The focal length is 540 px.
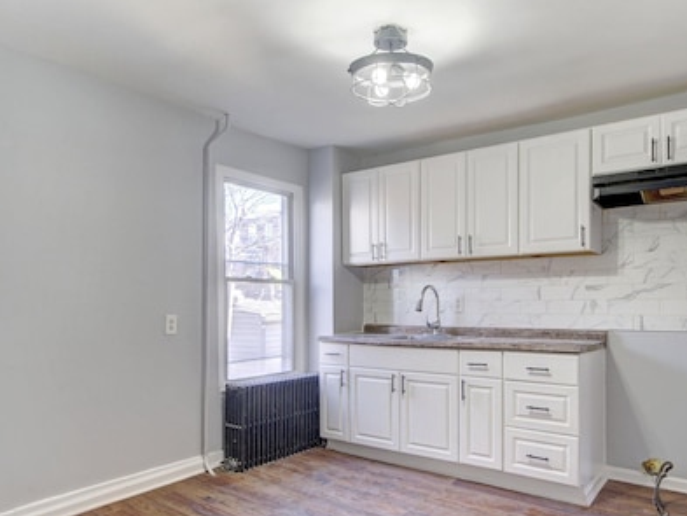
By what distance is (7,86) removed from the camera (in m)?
2.90

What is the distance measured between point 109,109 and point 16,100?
48 cm

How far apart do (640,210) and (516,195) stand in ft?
2.51

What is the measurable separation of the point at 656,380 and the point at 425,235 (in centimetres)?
179

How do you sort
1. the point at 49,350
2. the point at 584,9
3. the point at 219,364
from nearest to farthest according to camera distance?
the point at 584,9 → the point at 49,350 → the point at 219,364

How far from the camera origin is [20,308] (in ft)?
9.26

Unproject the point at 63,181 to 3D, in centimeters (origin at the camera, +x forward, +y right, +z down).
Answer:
(306, -148, -39)

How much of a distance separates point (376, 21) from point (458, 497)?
256 cm

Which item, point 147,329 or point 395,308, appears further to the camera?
point 395,308

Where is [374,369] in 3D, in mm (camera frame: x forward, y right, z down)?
(3781, 232, 804)

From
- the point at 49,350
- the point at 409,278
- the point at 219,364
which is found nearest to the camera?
the point at 49,350

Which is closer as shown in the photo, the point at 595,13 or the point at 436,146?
the point at 595,13

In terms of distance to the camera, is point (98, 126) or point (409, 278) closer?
point (98, 126)

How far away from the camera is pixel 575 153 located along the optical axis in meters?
3.30

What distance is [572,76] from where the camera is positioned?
3040 mm

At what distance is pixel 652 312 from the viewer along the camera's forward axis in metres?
3.23

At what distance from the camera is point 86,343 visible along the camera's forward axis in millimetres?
3060

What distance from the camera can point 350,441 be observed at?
3.87 metres

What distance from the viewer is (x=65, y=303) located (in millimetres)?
2997

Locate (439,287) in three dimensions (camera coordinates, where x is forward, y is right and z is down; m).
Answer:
(4.21, 0.77, 0.24)

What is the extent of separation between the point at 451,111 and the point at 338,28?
125cm

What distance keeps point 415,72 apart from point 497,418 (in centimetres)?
200

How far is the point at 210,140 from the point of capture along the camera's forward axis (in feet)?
12.5
